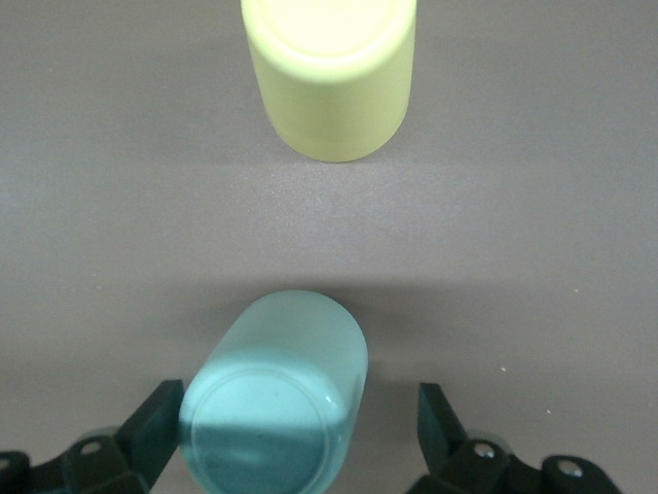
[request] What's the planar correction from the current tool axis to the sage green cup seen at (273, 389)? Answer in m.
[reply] Left: 0.007 metres / up: 0.024 metres
